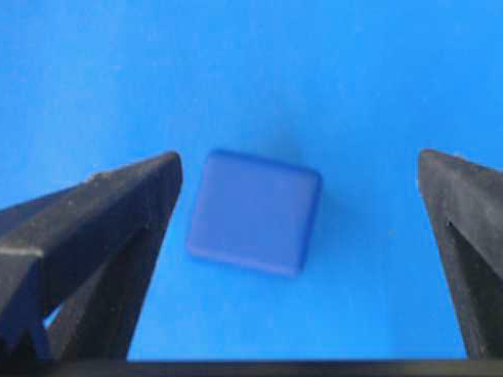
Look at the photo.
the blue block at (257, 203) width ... 3.8 cm
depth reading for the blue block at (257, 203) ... 21.4 cm
